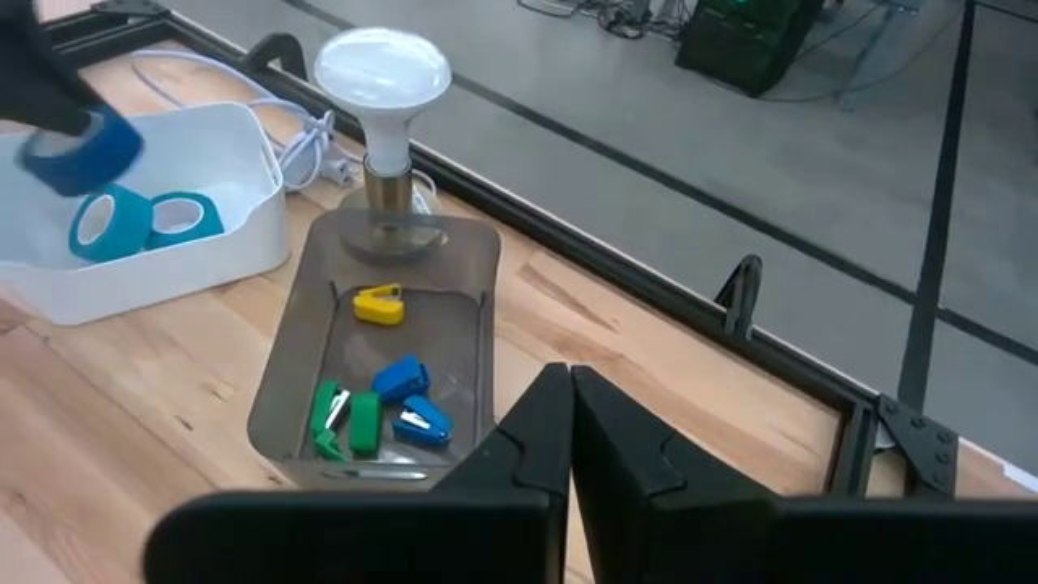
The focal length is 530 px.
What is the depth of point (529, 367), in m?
0.426
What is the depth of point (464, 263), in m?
0.425
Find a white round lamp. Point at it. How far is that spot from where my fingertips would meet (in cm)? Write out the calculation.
Where the fingertips would meet: at (572, 384), depth ≈ 10.9 cm
White round lamp: at (383, 73), depth ≈ 35.8 cm
Forward = object depth - fingertip depth = 35.8 - 10.9 = 24.9 cm
Right of the fingertips ≈ -10.4 cm
Down from the fingertips ≈ -16.9 cm
Distance = √(forward² + right² + down²) = √(24.9² + (-10.4)² + (-16.9)²) = 31.8 cm
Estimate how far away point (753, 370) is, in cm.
45.3
